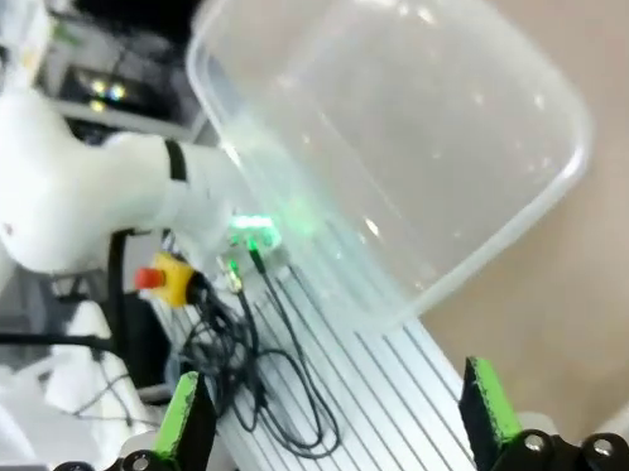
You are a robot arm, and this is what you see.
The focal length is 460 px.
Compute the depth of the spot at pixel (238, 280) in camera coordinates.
62.6 cm

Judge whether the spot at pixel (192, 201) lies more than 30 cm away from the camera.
Yep

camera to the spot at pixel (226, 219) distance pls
58.1 cm

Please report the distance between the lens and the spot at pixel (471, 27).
35.2 cm

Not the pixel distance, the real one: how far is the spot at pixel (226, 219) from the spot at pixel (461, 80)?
34.1 cm

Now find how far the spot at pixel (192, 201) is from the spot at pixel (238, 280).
14.1 cm

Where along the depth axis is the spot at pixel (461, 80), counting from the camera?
35.9 cm

